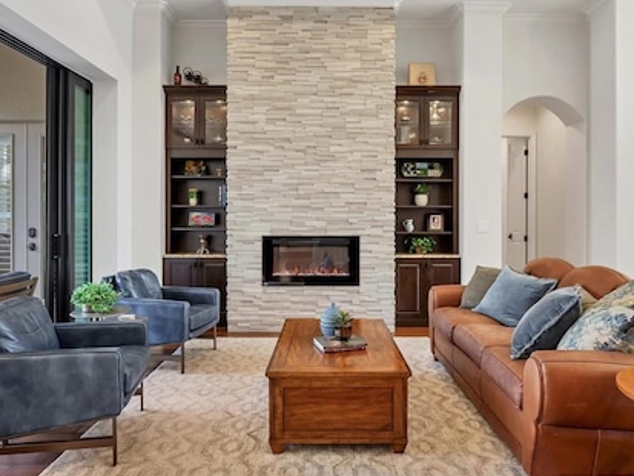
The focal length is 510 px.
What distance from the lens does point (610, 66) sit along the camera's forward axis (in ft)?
17.2

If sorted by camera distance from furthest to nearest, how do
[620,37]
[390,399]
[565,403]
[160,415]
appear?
[620,37]
[160,415]
[390,399]
[565,403]

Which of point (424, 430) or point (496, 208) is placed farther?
point (496, 208)

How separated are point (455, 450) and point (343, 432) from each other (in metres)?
0.62

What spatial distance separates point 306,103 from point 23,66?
3.22m

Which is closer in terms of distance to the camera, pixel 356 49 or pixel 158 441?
pixel 158 441

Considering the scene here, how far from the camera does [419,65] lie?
586cm

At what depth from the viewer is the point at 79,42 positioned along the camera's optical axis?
4185 mm

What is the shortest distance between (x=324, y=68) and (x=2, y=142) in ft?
12.4

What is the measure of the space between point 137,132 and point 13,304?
3.02 meters

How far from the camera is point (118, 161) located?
526 cm

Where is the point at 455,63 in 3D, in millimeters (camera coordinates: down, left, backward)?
(-2047, -1622, -5844)

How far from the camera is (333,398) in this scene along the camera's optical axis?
280cm

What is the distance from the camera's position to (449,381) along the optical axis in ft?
12.9

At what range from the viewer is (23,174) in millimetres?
5822

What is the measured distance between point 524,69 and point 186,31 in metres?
4.01

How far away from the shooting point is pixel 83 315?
3.68 meters

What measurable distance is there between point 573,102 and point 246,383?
187 inches

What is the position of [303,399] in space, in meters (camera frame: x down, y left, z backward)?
(0.86, 0.07, -2.80)

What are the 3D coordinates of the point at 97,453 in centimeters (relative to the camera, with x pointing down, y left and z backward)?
(115, 118, -284)

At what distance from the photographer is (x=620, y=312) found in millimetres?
2620

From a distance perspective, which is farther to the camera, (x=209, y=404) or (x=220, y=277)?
(x=220, y=277)

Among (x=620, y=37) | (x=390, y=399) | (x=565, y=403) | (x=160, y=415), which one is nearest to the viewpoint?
(x=565, y=403)
